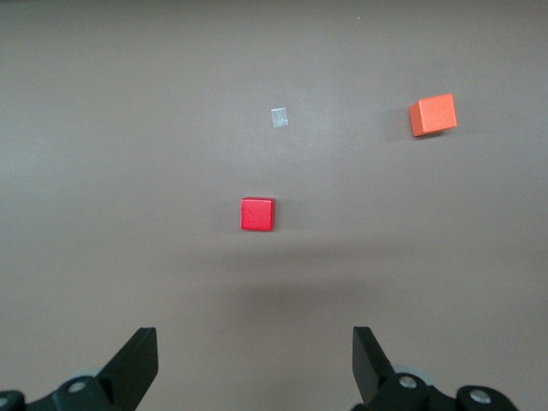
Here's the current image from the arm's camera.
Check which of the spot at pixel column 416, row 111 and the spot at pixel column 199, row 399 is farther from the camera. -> the spot at pixel column 199, row 399
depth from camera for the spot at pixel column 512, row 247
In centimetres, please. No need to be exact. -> 54 cm
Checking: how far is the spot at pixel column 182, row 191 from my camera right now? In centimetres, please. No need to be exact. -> 57 cm
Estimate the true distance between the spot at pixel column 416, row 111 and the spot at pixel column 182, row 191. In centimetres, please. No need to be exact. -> 40 cm
